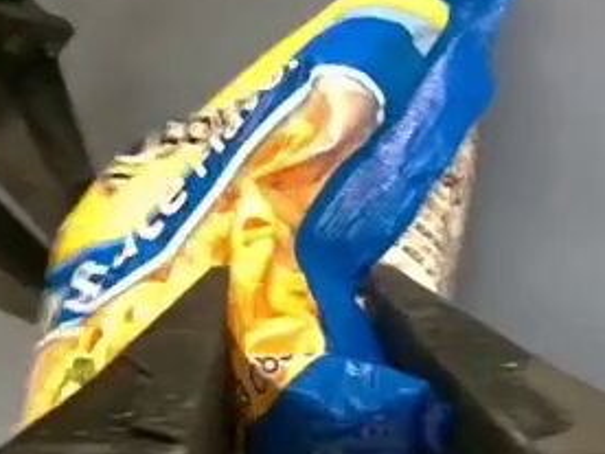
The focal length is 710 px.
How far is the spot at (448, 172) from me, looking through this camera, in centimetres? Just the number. 11.6
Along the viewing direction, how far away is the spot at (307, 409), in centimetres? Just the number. 8.1
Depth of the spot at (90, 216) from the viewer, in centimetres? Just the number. 13.1
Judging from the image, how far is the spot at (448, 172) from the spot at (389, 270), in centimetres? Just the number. 2.2
